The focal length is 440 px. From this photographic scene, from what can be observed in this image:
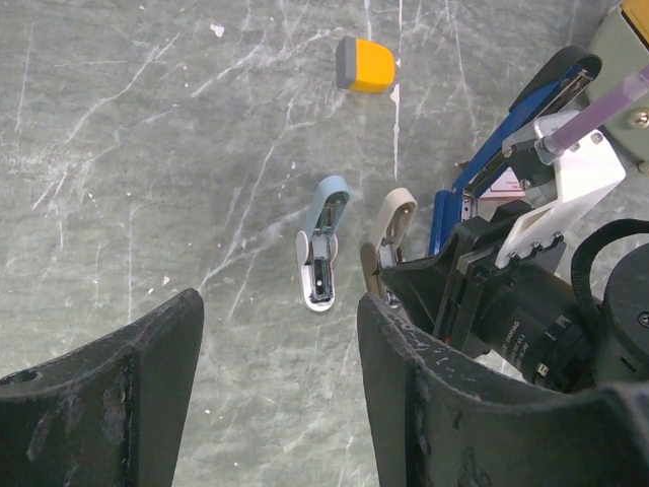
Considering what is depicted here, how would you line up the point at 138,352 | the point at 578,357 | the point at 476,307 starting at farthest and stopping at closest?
1. the point at 476,307
2. the point at 578,357
3. the point at 138,352

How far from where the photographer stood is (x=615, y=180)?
0.749 ft

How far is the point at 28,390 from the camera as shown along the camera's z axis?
6.2 centimetres

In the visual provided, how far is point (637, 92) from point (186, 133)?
0.959 feet

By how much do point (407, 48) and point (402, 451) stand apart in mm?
442

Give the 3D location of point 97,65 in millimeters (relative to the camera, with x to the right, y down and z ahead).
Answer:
(-178, -140, 332)

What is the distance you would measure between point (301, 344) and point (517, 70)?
39.5 centimetres

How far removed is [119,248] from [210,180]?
0.290 feet

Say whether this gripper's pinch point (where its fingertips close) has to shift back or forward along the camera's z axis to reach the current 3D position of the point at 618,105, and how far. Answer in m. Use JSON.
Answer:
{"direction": "forward", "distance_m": 0.033}

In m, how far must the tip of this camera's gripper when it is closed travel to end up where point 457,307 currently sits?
0.158

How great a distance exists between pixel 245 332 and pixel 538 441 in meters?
0.309

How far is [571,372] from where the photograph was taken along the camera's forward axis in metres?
0.224

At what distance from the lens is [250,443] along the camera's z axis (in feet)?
1.070

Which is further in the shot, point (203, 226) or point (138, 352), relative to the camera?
point (203, 226)

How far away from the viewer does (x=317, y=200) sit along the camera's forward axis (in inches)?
12.77

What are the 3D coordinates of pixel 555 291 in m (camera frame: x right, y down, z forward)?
(0.124, 0.026, 0.244)

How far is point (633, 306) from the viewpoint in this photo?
15.9cm

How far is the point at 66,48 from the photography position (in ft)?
1.066

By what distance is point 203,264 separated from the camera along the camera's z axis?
0.336m

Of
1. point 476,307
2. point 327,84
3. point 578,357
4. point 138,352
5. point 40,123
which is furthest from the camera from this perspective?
point 327,84

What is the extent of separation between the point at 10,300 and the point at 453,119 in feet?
1.386

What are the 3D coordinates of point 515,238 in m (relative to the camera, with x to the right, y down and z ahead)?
(0.100, -0.002, 0.236)

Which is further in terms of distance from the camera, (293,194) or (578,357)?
(293,194)

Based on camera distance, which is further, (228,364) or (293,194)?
(293,194)

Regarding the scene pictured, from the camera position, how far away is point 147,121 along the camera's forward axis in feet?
1.112

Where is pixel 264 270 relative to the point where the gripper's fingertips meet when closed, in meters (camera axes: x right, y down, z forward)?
(-0.034, 0.003, 0.205)

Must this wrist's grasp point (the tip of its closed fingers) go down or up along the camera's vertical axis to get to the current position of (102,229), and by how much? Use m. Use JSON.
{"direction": "up", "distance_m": 0.028}
